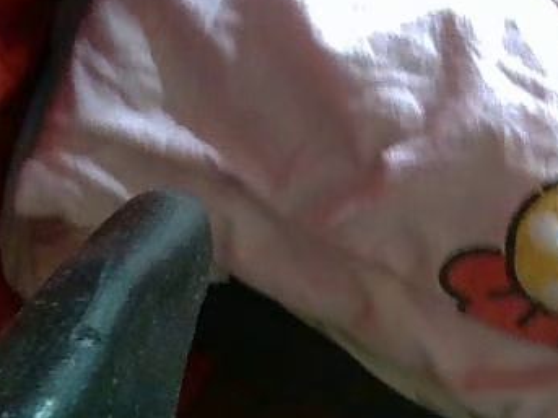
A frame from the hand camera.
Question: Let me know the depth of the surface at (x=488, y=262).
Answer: About 9.9in.

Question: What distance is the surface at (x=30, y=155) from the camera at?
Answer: About 12.0in.

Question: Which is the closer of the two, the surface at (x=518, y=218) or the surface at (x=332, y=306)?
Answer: The surface at (x=518, y=218).

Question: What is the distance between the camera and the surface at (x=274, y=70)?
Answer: About 10.6in.

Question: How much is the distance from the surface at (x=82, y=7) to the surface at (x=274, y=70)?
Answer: About 4.0in.

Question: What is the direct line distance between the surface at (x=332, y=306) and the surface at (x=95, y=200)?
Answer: About 4.5in.

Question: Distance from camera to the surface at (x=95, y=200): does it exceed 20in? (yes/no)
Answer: No.

